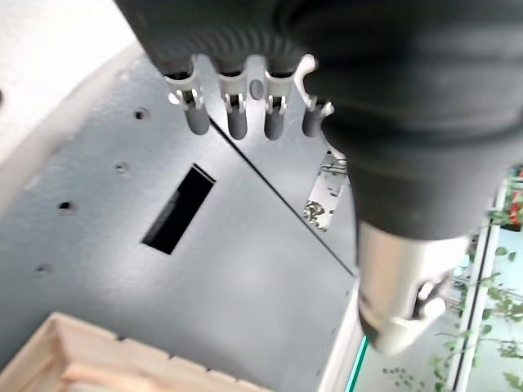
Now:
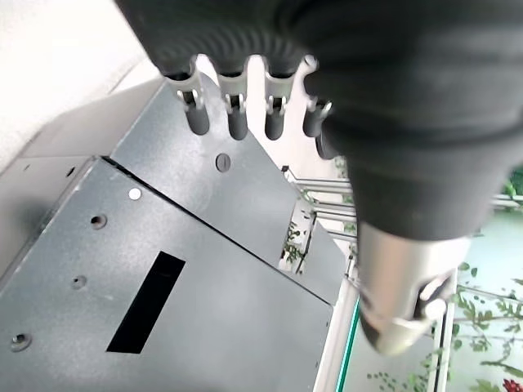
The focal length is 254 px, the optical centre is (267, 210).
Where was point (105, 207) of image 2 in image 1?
[147, 103]
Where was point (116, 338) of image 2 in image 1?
[149, 234]
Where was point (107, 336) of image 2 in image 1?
[142, 227]
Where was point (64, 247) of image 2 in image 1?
[110, 130]
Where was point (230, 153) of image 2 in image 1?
hidden
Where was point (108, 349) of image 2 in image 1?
[142, 241]
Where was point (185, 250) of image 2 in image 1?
[216, 173]
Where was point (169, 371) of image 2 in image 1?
[194, 282]
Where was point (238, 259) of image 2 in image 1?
[265, 196]
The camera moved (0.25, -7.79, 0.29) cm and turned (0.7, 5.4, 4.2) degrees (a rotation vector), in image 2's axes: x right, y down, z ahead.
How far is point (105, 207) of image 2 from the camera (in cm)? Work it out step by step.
In image 1: (147, 103)
Lens distortion: small
Corrected for the turn = (147, 103) rotated by (-0.7, -5.4, -4.2) degrees = (109, 111)
Shift in y = 111 − 207 = -96 px
Pixels from centre = 111 − 210 = -99 px
Depth = (focal length × move down − pixels from centre × move ahead) ÷ shift = (254 × (-7.79) − (-99) × 0.29) ÷ (-96) = (-1978.66 − (-28.71)) ÷ (-96) = -1949.95 ÷ (-96) = 20.3 cm
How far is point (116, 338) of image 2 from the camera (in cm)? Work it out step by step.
In image 1: (149, 234)
Lens distortion: small
Corrected for the turn = (149, 234) rotated by (-0.7, -5.4, -4.2) degrees = (121, 248)
Shift in y = 248 − 338 = -90 px
Pixels from centre = 248 − 210 = 38 px
Depth = (focal length × move down − pixels from centre × move ahead) ÷ shift = (254 × (-7.79) − 38 × 0.29) ÷ (-90) = (-1978.66 − 11.02) ÷ (-90) = -1989.68 ÷ (-90) = 22.1 cm
